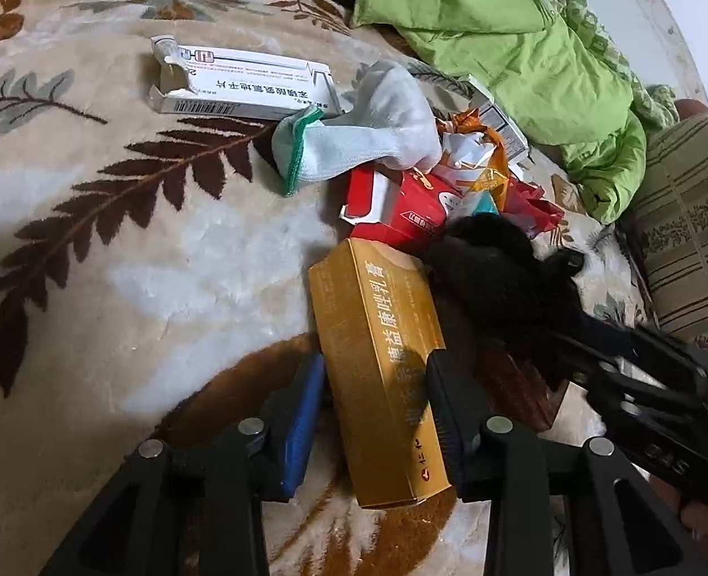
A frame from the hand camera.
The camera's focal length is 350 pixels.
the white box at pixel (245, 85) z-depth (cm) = 15.6
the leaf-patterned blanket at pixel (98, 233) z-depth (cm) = 10.1
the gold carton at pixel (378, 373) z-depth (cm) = 11.2
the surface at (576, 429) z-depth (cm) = 20.5
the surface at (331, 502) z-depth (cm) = 10.5
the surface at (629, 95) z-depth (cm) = 46.7
